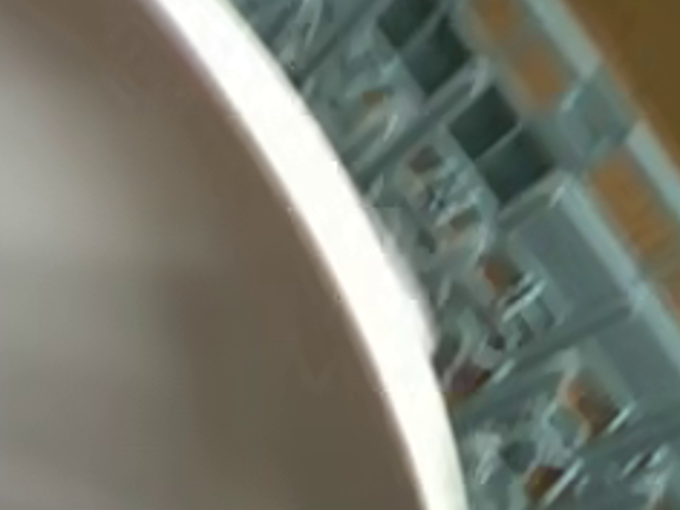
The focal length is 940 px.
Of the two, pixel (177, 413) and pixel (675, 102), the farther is pixel (675, 102).
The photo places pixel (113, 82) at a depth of 105 millimetres.
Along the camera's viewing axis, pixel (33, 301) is 123 millimetres out.
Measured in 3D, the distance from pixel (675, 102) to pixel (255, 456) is 519 millimetres.
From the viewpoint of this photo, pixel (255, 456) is 114 millimetres away.
